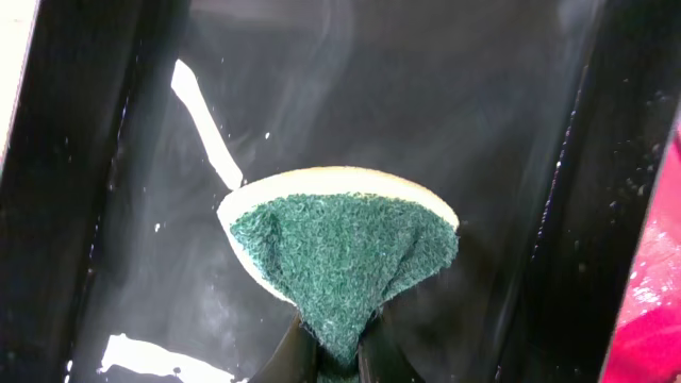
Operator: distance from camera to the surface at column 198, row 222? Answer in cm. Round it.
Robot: approx. 14 cm
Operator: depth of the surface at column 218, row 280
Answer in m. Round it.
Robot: approx. 0.14 m
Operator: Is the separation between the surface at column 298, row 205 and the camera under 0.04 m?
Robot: no
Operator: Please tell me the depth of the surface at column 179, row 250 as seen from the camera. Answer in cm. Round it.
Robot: approx. 14 cm
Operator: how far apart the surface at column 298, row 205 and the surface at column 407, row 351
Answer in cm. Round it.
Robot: approx. 9 cm
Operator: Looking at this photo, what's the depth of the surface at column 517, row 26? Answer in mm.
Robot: approx. 134 mm
